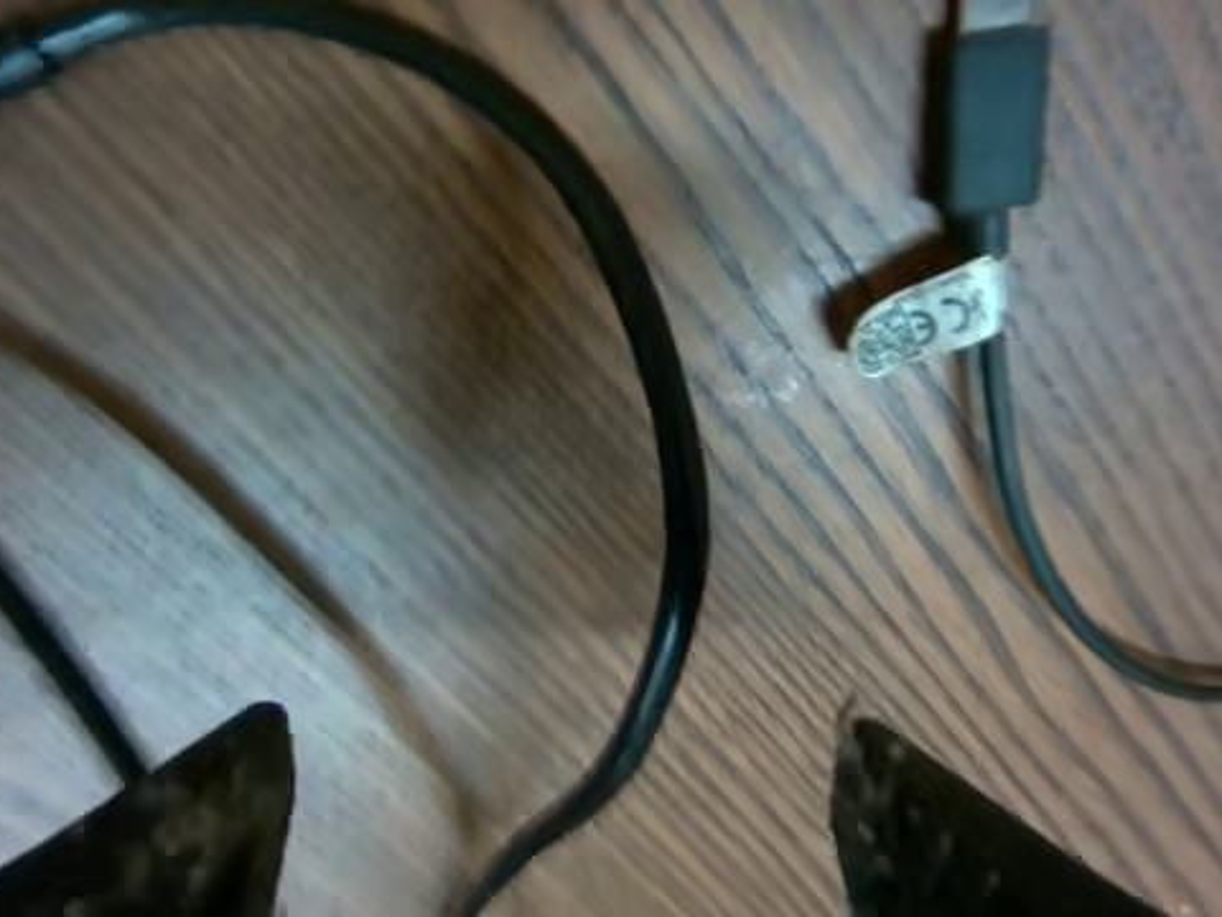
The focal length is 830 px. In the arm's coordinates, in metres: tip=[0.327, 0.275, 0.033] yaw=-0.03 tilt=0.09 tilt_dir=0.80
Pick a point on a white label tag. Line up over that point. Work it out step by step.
White label tag: pixel (935, 322)
Where the gripper would land: (554, 577)
Gap right in the image ≈ 0.051 m
Gap up in the image ≈ 0.044 m
Image right, in the arm's axes = (cos(yaw), sin(yaw)) = (cos(-0.03), sin(-0.03)) = (1.000, -0.030)
Image up, in the arm's axes = (-sin(yaw), cos(yaw)) = (0.030, 1.000)
Move = gap right · image right + gap up · image up = 0.051 · (1.000, -0.030) + 0.044 · (0.030, 1.000) = (0.052, 0.042) m
New position = tip + move = (0.327, 0.275) + (0.052, 0.042) = (0.379, 0.317) m
Length of the move = √(0.052² + 0.042²) = 0.067 m
Lined up to begin with (within 0.02 m)? 0.067 ≥ 0.02, so no
